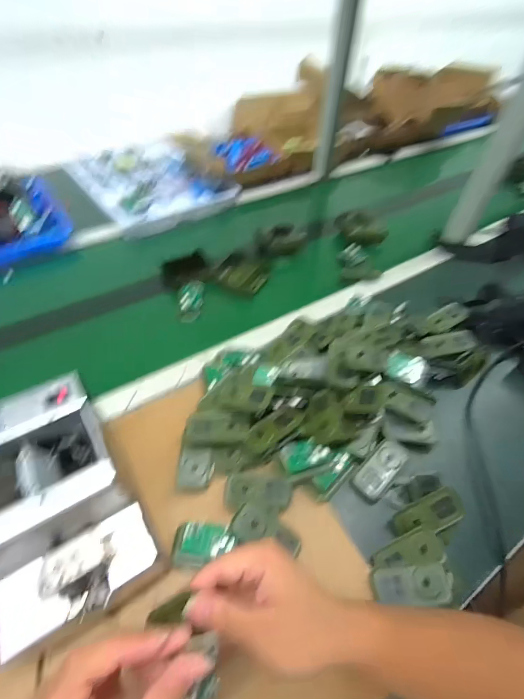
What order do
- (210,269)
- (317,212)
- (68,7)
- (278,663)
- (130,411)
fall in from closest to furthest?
(278,663) → (130,411) → (210,269) → (317,212) → (68,7)

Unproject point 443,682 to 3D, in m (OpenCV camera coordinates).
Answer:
(0.160, 0.293, 0.303)

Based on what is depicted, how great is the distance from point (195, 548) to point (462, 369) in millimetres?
449

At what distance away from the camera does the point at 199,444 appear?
0.424m

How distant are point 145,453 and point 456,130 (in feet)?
4.947

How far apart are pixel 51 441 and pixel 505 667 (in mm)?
443

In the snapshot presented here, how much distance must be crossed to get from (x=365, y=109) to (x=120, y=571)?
1587 millimetres

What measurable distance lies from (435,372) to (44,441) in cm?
52.5

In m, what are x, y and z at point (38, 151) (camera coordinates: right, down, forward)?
(-1.376, -1.220, 2.121)

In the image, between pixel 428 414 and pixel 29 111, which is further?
pixel 29 111

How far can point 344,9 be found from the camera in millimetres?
745

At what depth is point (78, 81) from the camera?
1.924 metres

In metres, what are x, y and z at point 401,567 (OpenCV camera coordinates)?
(0.147, 0.228, 0.360)

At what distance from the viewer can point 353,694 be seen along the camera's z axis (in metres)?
0.331

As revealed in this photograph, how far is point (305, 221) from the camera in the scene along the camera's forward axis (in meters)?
1.091

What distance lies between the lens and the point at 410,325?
57.1 centimetres

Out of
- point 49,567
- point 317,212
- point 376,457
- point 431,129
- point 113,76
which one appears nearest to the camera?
point 49,567

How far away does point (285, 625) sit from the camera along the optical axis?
254 mm

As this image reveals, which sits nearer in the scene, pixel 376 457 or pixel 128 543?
pixel 128 543

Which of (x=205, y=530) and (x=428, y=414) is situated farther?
(x=428, y=414)

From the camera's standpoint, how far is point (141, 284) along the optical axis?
670 mm

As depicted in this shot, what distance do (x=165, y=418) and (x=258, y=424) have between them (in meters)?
0.145

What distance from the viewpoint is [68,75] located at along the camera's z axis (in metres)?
1.895
